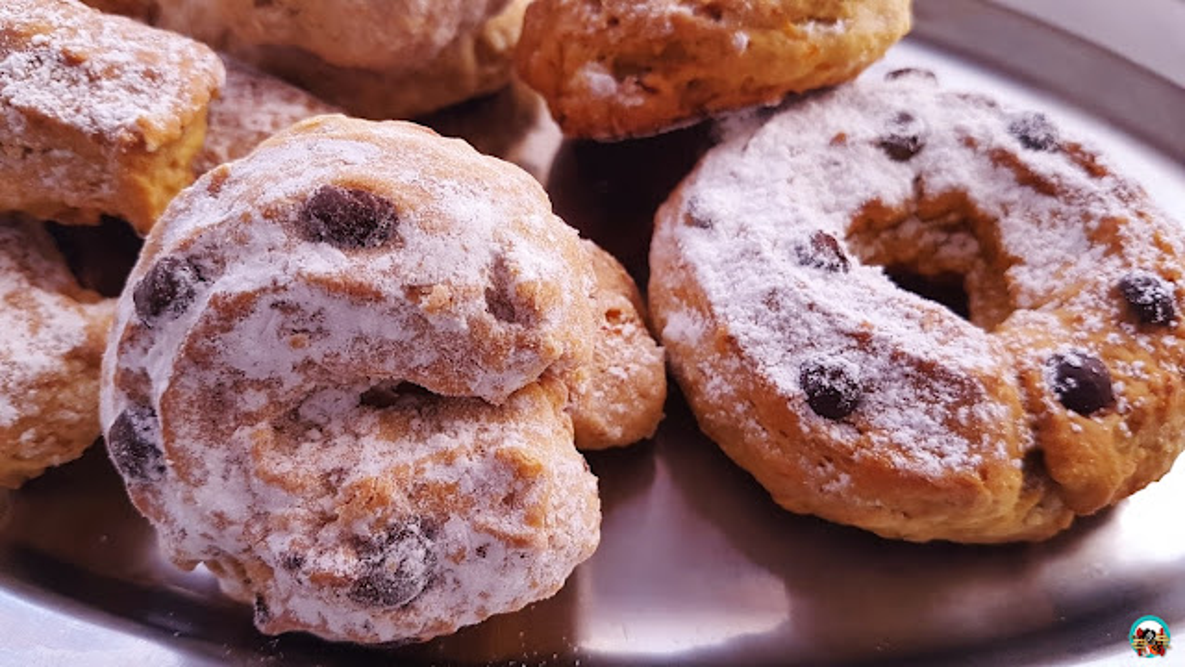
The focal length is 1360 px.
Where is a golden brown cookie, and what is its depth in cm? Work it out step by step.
Location: (358, 382)
Endpoints: (287, 130), (428, 634)
Size in the image = sqrt((428 - 287)^2 + (634 - 130)^2) = 523 px
Physical size: about 5.2 cm
Depth = focal length * physical size / size in the image = 1360 * 5.2 / 523 = 13.5 cm
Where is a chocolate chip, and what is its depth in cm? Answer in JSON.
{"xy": [349, 217], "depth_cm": 13.4}
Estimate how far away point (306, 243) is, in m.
0.134
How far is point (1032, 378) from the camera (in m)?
0.152
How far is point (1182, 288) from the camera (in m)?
0.157
